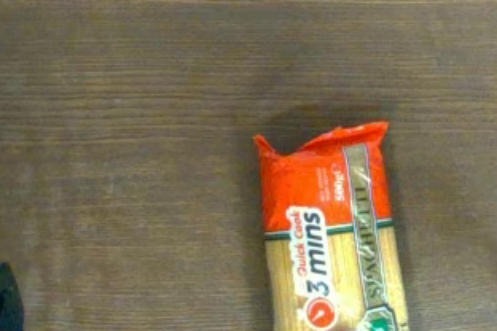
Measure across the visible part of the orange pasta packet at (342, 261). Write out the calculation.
Actual span ~ 8.1 cm
Endpoints: (270, 270), (395, 256)
Span in the image = sqrt((395 - 270)**2 + (270 - 256)**2) = 126 px
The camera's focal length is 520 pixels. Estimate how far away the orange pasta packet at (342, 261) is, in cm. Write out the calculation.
Depth = focal length * actual span / span in the image = 520 * 8.1 / 126 = 33.4 cm
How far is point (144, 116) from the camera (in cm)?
37.3
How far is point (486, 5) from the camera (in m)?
0.416
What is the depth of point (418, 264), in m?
0.361
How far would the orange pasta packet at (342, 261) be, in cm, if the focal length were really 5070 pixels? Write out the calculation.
Depth = focal length * actual span / span in the image = 5070 * 8.1 / 126 = 325.9 cm
